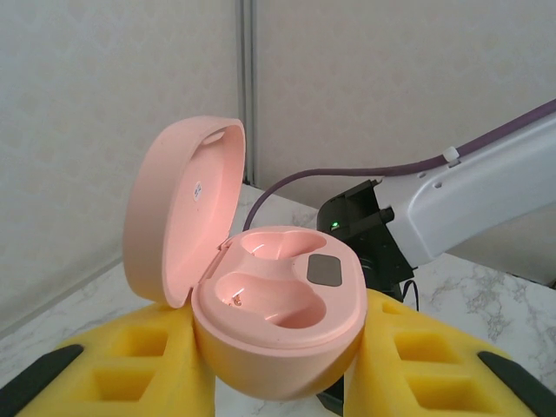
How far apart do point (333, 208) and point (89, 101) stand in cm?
43.3

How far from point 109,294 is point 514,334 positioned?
0.65 meters

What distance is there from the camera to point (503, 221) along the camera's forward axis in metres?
0.23

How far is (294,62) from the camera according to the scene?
2.472 ft

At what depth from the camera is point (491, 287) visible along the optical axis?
0.60 metres

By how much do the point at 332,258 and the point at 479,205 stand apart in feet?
0.60

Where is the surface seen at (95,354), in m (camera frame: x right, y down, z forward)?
(-0.033, 0.026, 0.061)

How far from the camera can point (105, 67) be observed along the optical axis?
51.8 cm

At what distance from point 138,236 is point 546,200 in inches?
10.14

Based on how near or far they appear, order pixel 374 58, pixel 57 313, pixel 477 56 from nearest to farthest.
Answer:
pixel 57 313
pixel 477 56
pixel 374 58

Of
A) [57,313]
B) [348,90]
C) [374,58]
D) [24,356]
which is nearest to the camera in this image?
[24,356]

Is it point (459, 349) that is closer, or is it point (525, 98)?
point (459, 349)

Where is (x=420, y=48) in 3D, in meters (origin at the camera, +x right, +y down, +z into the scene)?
(0.260, -0.288, 0.608)

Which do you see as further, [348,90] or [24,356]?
[348,90]

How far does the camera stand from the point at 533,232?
64.5 cm

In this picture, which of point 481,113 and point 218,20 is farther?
point 218,20

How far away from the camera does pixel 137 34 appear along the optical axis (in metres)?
0.55

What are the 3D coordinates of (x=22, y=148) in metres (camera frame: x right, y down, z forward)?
(-0.342, -0.080, 0.455)

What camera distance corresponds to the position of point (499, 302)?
0.57 meters

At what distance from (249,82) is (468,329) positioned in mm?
679

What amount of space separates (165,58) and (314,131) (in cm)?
36.0

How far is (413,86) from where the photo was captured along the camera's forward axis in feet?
2.11

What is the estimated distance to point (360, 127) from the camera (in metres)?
0.74
